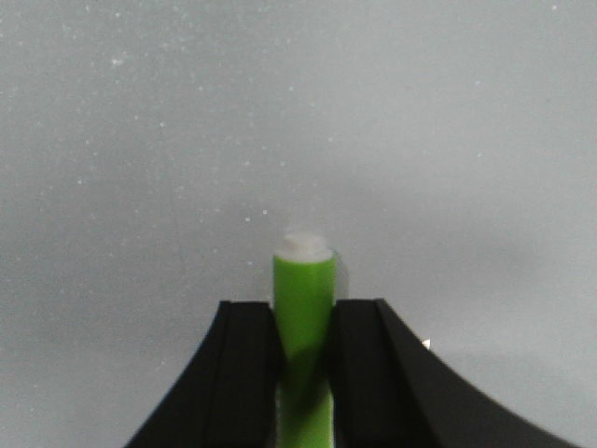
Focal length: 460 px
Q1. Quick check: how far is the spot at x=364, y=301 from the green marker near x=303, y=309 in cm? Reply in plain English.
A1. The spot at x=364, y=301 and the green marker near x=303, y=309 sit about 1.5 cm from each other.

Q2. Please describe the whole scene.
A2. Two black gripper fingers reach in from the bottom of the view, with a bright green stick-like object with a whitish tip between them. Behind them is a plain grey surface dotted with small pale specks. A small light-coloured bit also shows beside the right finger.

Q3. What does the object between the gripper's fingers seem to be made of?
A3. Probably plastic

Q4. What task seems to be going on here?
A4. The gripper seems to be picking up or holding a stick-shaped object between its fingers.

